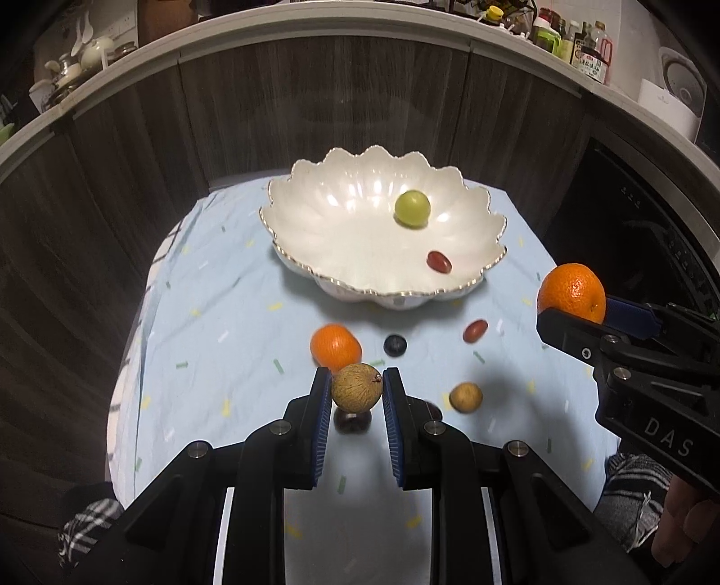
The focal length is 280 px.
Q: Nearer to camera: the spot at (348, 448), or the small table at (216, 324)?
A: The spot at (348, 448).
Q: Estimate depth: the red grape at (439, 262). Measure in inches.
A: Approx. 11.9 in.
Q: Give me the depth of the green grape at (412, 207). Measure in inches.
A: Approx. 13.1 in.
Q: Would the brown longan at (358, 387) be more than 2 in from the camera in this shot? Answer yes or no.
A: Yes.
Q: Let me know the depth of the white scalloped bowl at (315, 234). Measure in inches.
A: Approx. 13.4 in.
